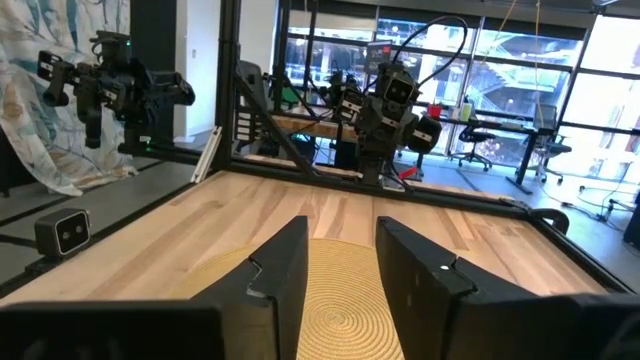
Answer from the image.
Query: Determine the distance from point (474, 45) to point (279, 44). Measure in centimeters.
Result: 360
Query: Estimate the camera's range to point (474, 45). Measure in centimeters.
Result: 462
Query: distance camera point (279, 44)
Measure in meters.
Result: 2.22
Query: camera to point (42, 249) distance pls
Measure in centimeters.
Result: 37
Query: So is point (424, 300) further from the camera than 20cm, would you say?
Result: no
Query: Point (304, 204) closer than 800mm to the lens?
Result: yes
